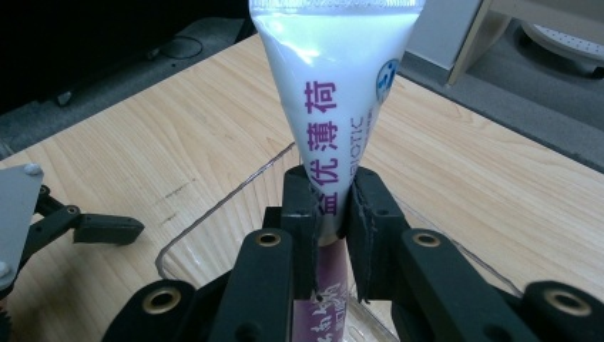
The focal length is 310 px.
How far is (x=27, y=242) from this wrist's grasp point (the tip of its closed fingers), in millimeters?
180

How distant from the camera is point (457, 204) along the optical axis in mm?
264

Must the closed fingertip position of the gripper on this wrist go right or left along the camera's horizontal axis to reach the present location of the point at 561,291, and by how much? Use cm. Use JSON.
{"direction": "right", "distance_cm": 3.7}

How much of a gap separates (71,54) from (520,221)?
1409 millimetres

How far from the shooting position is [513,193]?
0.272 m

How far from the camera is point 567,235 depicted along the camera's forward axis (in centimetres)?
24.7

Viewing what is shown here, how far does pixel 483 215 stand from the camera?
25.7 cm

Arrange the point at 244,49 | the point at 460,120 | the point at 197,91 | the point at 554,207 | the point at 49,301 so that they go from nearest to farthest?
the point at 49,301 → the point at 554,207 → the point at 460,120 → the point at 197,91 → the point at 244,49

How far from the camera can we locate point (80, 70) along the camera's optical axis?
1.167 m

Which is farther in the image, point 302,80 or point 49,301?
point 49,301

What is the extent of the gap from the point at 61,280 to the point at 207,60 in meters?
0.281

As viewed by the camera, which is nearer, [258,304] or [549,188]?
[258,304]

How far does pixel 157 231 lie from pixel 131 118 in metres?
0.143

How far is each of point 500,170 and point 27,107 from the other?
1.584m

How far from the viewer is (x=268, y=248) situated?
6.7cm

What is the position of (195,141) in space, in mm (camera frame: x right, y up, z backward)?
(-104, 28, -304)

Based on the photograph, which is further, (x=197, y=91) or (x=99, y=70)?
(x=99, y=70)

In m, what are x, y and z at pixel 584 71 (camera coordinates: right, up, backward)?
(1.287, 0.449, -1.399)

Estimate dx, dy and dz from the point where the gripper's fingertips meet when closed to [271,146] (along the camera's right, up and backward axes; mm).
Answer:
(-38, 30, -188)

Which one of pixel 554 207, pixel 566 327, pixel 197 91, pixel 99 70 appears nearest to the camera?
pixel 566 327

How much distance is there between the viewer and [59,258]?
0.231 m

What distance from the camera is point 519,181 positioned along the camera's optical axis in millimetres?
279

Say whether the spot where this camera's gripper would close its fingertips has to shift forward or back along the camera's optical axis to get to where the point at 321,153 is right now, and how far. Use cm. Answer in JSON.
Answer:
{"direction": "back", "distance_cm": 3.2}

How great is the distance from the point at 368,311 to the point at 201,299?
0.177 m

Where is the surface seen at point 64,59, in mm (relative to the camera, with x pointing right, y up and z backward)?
(-852, 402, -1105)

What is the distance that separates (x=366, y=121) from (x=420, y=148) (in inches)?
9.72

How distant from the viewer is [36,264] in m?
0.228
